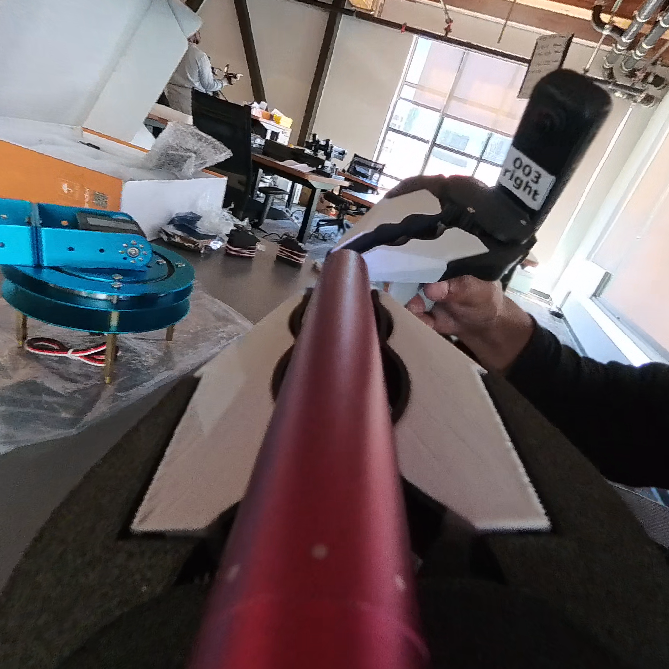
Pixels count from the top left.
Input: Is the orange-and-white cardboard box at column 5, row 60 at a shallower depth than the spot at pixel column 133, row 354? Answer yes or no.
Output: No
Input: In this picture, how far from the camera is the spot at pixel column 539, row 449? Answer in mm. Leave out the unit.
Output: 75
Input: Camera distance of the spot at pixel column 520, row 135? Answer in mm. Leave out the unit.
Output: 256
Input: Tell me the distance from the viewpoint to the spot at pixel column 240, row 158. Answer in mm. Leave out the unit.
Output: 2286
Input: What depth does the camera see the spot at pixel column 280, row 295 at? Answer in mm. Leave out the unit.
Output: 546
Input: Depth estimate for the spot at pixel column 184, row 367, please. Answer in mm. Leave out the unit.
Output: 336
Input: Guess how far the spot at pixel column 650, row 162 is from the lens. Answer in mm. Leave out the unit.
Output: 4227
